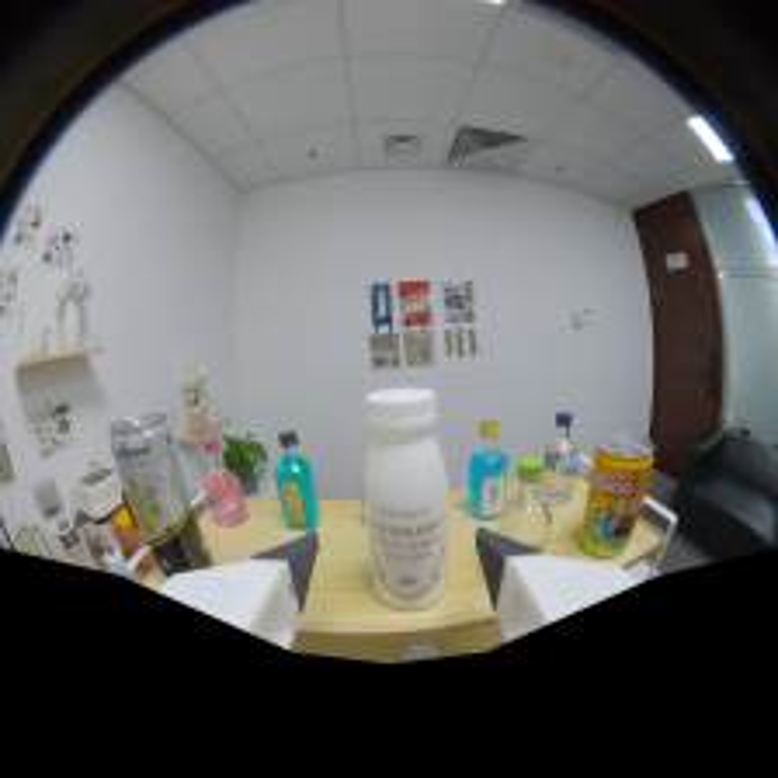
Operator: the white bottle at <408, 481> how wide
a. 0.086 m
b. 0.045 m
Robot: b
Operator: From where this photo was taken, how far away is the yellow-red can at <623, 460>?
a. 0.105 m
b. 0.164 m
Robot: b
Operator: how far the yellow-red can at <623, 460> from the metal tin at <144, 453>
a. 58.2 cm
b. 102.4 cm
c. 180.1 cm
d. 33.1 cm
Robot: d
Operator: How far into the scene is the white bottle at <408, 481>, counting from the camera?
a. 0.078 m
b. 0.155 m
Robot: b
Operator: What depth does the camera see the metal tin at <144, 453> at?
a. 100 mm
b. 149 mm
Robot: b
